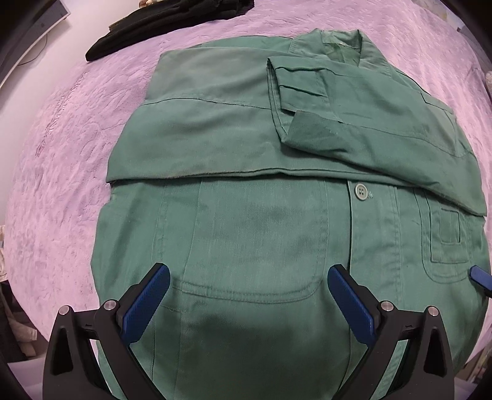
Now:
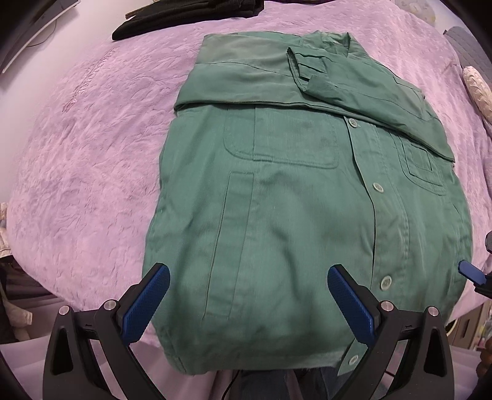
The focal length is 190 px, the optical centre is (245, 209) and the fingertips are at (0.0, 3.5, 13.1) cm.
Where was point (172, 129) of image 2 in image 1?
[99, 224]
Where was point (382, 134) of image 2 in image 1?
[404, 202]
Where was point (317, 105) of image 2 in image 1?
[302, 168]
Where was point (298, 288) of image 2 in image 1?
out of view
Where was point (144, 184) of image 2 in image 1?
[89, 282]
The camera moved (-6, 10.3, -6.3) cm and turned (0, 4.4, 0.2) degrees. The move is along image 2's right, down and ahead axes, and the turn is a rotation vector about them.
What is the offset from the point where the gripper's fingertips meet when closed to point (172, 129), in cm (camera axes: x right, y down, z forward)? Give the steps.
Same point in image 1: (99, 224)
Lens distortion: too large to triangulate
Depth by eye ≈ 18.4 cm
Right of the camera ≈ -8.0 cm
Down from the camera ≈ -8.7 cm
From the fingertips = (right, down, depth) − fingertips = (-8.0, -8.7, 18.4) − (0.0, 3.5, 13.1) = (-8.0, -12.2, 5.3) cm
Would the fingertips close on that exact spot? no
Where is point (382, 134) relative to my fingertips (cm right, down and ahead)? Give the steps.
Same point in image 1: (404, 202)
Lens distortion: too large to triangulate
Depth by eye ≈ 20.2 cm
Right of the camera ≈ 19.3 cm
Down from the camera ≈ -10.5 cm
From the fingertips = (right, down, depth) − fingertips = (19.3, -10.5, 20.2) − (0.0, 3.5, 13.1) = (19.3, -14.0, 7.1) cm
Would the fingertips close on that exact spot? no
